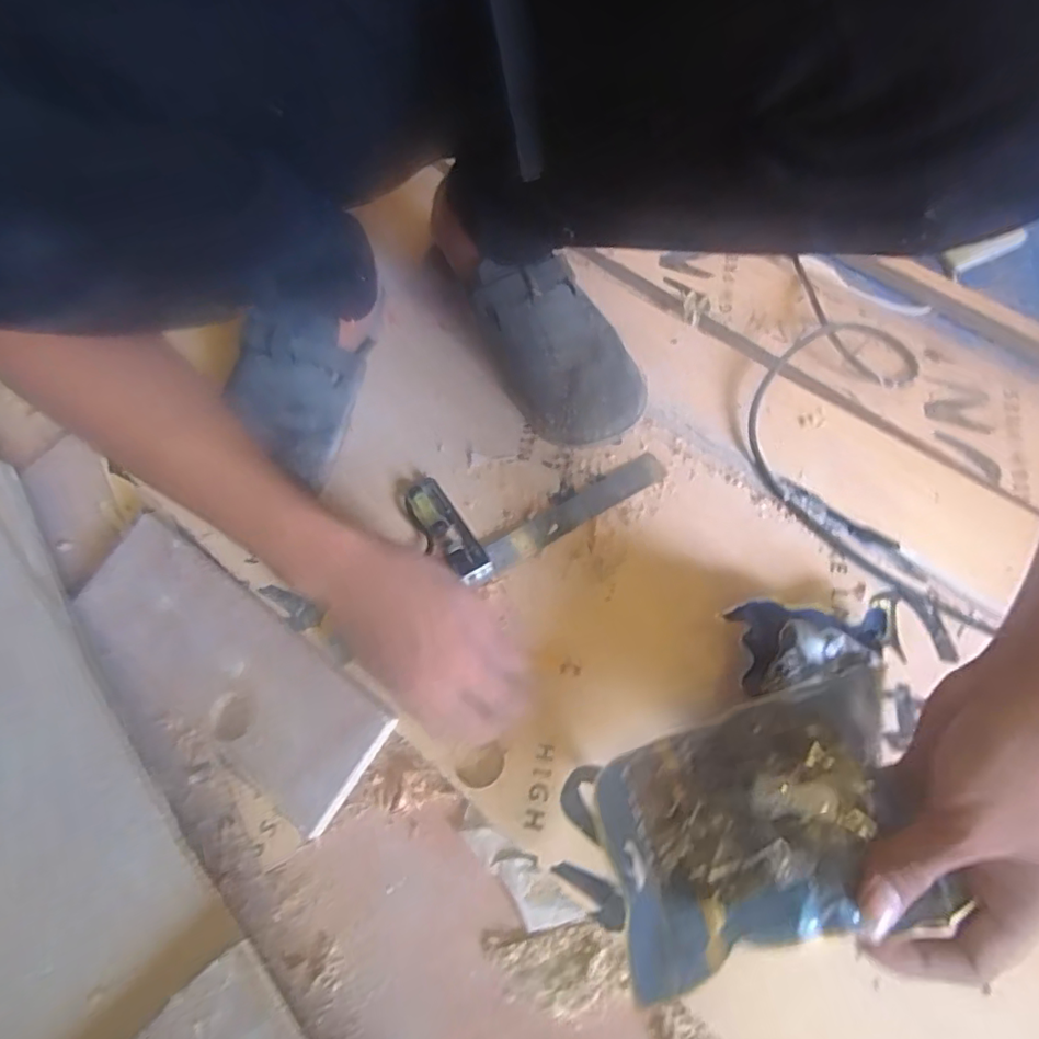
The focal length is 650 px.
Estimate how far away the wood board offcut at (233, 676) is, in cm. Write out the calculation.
Endpoints: (94, 573), (358, 781)
True size: about 24.7 cm
Size in pixels = sqrt((358 - 94)^2 + (781 - 573)^2) = 336 px
Depth = focal length * true size / size in pixels = 650 * 24.7 / 336 = 47.8 cm
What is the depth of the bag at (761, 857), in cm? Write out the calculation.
Endpoints: (616, 878), (894, 775)
True size: about 15.8 cm
Size in pixels = sqrt((894 - 616)^2 + (878 - 775)^2) = 296 px
Depth = focal length * true size / size in pixels = 650 * 15.8 / 296 = 34.7 cm
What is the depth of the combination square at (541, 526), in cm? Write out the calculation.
Endpoints: (401, 502), (664, 476)
True size: about 22.2 cm
Size in pixels = sqrt((664 - 401)^2 + (502 - 476)^2) = 264 px
Depth = focal length * true size / size in pixels = 650 * 22.2 / 264 = 54.7 cm
